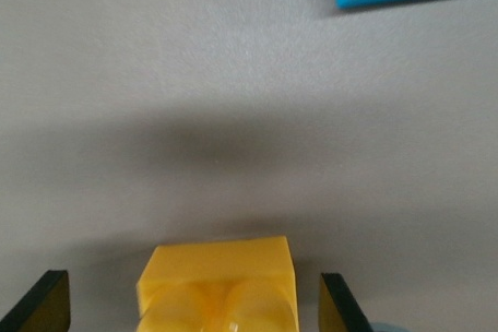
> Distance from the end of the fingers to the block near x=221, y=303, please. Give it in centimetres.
1.2cm
